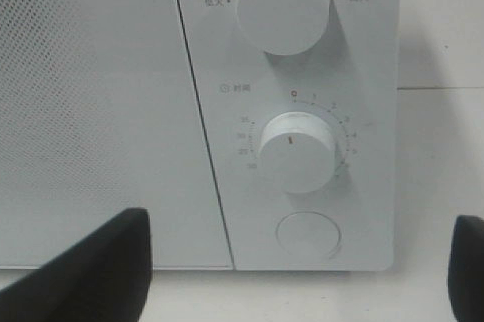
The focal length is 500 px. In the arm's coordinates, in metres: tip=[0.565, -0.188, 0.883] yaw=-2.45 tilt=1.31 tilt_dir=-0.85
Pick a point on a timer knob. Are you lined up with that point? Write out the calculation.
Timer knob: at (297, 148)
Spot straight below the gripper: below the image
Offset right in the image: about -0.007 m
Offset up in the image: about 0.095 m
Image right, in the arm's axes = (cos(yaw), sin(yaw)) = (cos(-2.45), sin(-2.45)) = (-0.770, -0.638)
Image up, in the arm's axes = (-sin(yaw), cos(yaw)) = (0.638, -0.770)
Move = offset right * image right + offset up * image up = -0.007 * (-0.770, -0.638) + 0.095 * (0.638, -0.770) = (0.066, -0.069) m
Goal = tip + move = (0.565, -0.188) + (0.066, -0.069) = (0.631, -0.257) m
Distance to move = sqrt(0.066^2 + (-0.069)^2) = 0.095 m
Lined up (within 0.02 m)? 0.095 >= 0.02, so no
